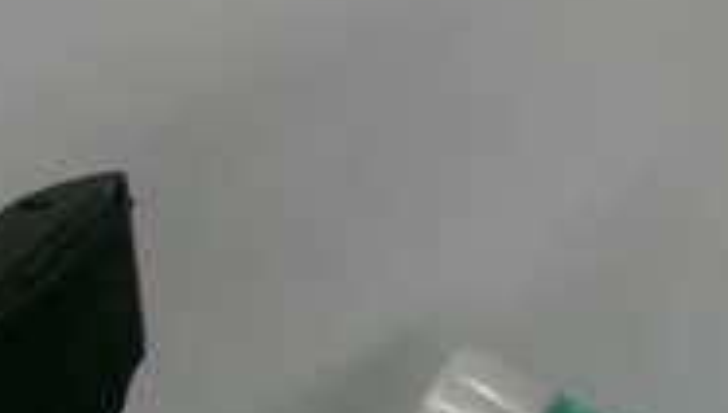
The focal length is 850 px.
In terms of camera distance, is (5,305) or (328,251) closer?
(5,305)

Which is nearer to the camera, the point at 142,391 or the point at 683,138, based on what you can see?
the point at 142,391

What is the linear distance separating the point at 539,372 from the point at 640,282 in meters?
0.03

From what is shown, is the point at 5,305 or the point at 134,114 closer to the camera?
the point at 5,305

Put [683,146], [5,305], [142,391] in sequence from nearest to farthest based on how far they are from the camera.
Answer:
[5,305] < [142,391] < [683,146]

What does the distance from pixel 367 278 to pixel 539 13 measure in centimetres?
7.5

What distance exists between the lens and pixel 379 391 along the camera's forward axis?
141mm

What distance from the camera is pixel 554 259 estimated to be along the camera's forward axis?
0.15m

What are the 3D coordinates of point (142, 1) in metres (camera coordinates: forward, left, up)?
(0.190, 0.049, 0.046)

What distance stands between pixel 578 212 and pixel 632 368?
3.1cm

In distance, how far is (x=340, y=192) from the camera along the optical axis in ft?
0.53

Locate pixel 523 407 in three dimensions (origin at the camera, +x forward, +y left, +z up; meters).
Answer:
(0.113, -0.021, -0.027)

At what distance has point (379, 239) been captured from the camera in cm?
15.6

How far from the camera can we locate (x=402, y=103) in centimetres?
17.2

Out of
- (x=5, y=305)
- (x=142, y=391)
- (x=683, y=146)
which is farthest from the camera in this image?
(x=683, y=146)

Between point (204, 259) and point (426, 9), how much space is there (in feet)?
0.24

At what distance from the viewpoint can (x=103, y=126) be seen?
17.2 centimetres

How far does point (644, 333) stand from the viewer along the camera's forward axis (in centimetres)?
14.4

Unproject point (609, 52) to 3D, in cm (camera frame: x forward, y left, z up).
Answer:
(17.7, -5.3, 3.3)

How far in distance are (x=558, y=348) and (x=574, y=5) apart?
0.08 meters

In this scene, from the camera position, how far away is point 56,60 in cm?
18.1

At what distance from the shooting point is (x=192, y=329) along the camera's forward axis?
148mm

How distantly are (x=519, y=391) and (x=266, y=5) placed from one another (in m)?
0.11
